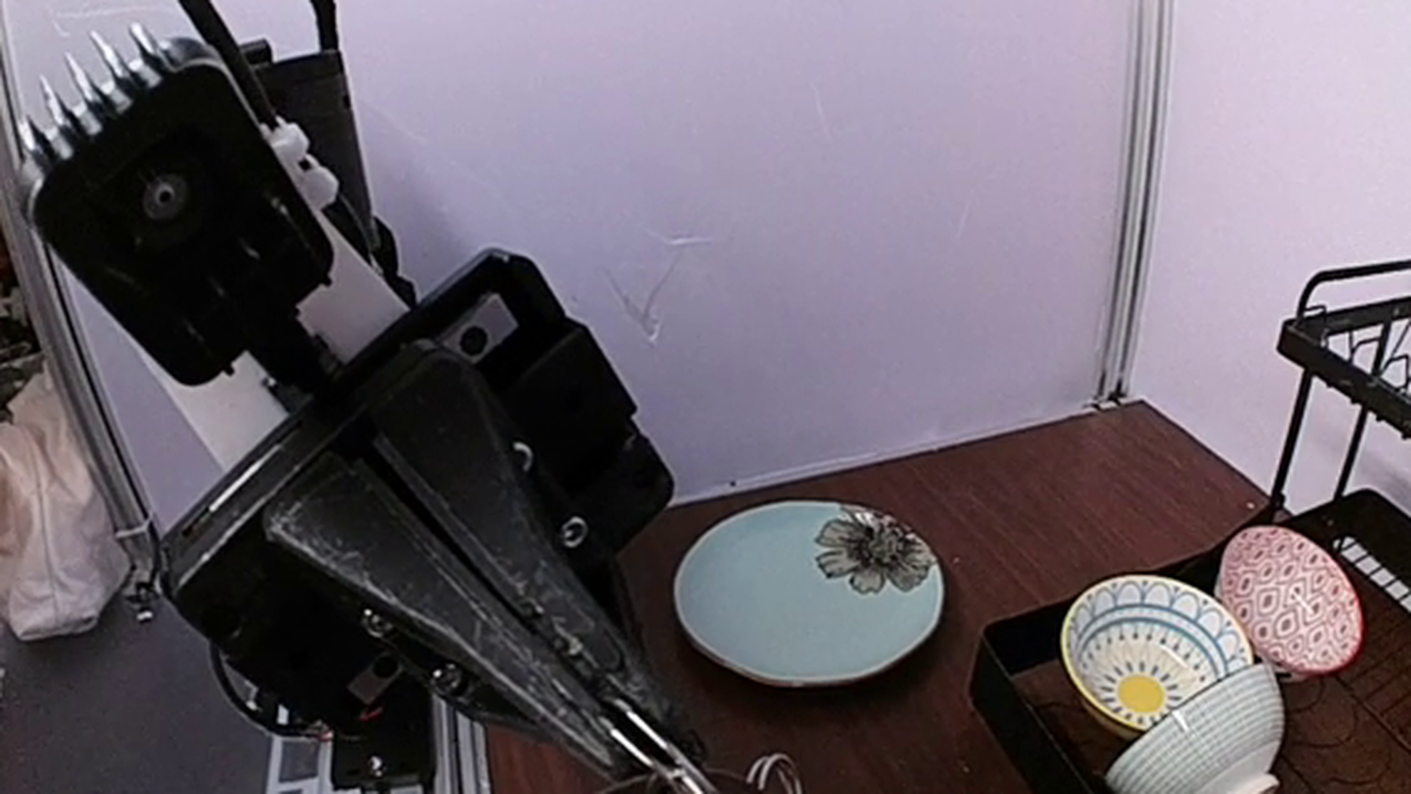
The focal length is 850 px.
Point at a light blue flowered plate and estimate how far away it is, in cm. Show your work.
Pixel: (797, 591)
Edge pixels: (675, 594), (941, 594)
Size in pixels = 941 - 675 = 266 px
Real size ~ 19.2 cm
Depth = focal length * real size / size in pixels = 850 * 19.2 / 266 = 61.4 cm
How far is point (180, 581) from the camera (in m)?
0.125
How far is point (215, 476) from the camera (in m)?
0.664
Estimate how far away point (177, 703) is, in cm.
51.9
